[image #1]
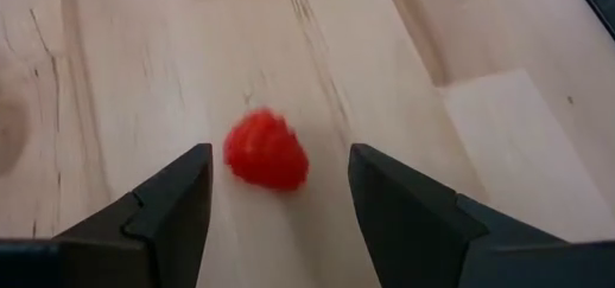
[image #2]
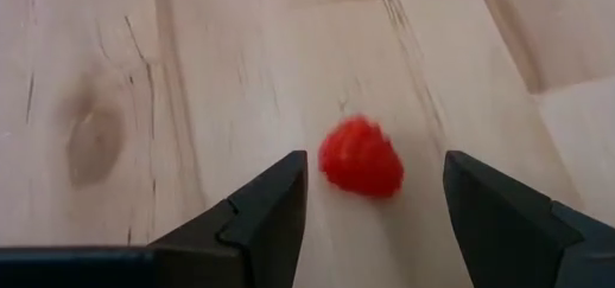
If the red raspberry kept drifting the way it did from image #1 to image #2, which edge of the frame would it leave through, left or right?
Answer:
right
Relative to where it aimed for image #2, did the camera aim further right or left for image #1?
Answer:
right
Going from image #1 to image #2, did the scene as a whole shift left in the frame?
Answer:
no
